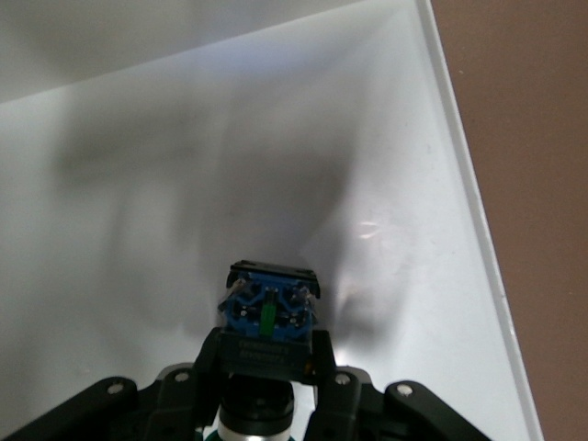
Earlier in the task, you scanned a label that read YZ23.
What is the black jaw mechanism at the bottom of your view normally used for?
It is normally used for gripping and holding objects.
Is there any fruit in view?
No, there isn't.
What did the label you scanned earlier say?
The label I scanned earlier said YZ23.
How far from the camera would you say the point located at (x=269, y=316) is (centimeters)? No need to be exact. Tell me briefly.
Estimated at 13 cm.
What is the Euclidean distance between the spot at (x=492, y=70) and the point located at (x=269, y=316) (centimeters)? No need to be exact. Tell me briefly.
About 20 cm, straight-line.
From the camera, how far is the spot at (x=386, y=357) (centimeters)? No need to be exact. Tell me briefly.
Roughly 17 cm.
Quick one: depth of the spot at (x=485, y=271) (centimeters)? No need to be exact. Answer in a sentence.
The spot at (x=485, y=271) sits about 17 cm away.
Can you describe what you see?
I see a black gripper holding a small black and blue piece with a green part on it, above a shiny white surface with a raised edge, with a plain brown area to the right.
